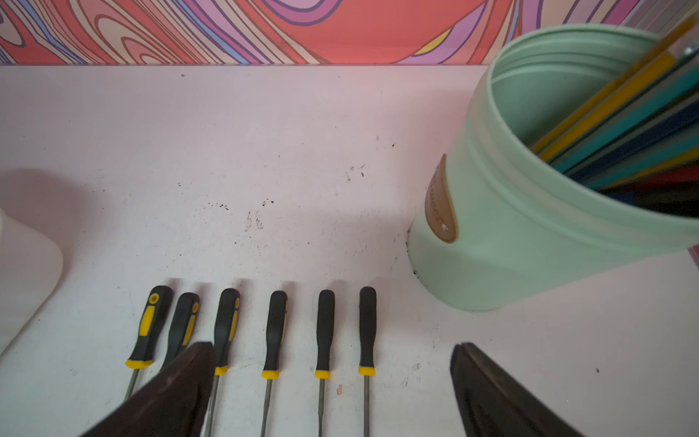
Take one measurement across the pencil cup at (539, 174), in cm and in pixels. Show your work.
Physical size ≈ 11.9 cm
Edges: (510, 44), (564, 283)
Apparent size = √((564 - 510)² + (283 - 44)²) = 245 px
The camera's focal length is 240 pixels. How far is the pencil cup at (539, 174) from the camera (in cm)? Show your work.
Depth = focal length × physical size / apparent size = 240 × 11.9 / 245 = 11.7 cm
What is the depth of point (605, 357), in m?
0.201
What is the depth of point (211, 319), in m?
0.223
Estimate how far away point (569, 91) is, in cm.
14.3
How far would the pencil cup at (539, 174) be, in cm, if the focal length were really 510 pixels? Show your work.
Depth = focal length × physical size / apparent size = 510 × 11.9 / 245 = 24.8 cm
